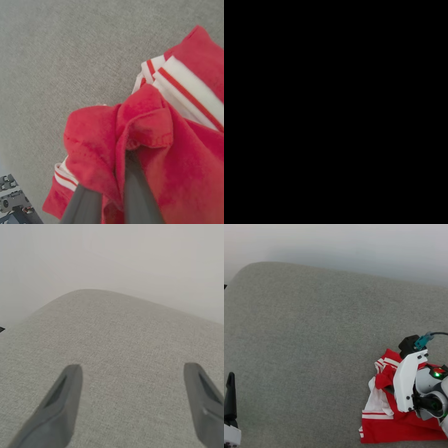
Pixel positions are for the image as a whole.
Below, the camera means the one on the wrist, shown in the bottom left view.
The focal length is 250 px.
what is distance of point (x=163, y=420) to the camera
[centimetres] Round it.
26 centimetres

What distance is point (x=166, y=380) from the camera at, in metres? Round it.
0.30 metres

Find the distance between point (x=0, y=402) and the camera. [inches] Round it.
10 inches

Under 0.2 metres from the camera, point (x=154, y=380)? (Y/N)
N

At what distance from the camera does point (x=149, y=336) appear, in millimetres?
380 millimetres

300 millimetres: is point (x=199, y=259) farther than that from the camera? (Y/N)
Y

